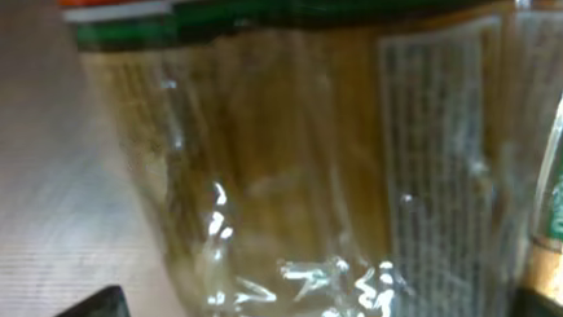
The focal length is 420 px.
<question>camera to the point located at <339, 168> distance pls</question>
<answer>82 millimeters</answer>
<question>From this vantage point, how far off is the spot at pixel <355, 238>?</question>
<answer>85 millimeters</answer>
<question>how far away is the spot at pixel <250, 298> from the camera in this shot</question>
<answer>97 millimeters</answer>
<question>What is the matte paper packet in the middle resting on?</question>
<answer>The packet is shiny plastic, not matte paper; a greyish-brown surface is behind it.</answer>
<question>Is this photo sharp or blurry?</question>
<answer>It is blurry, with the printed text too soft to read.</answer>
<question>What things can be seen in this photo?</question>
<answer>A shiny brown plastic packet with a green and red top, part of another item at the right edge, dark gripper tips at the bottom, and a greyish-brown surface.</answer>
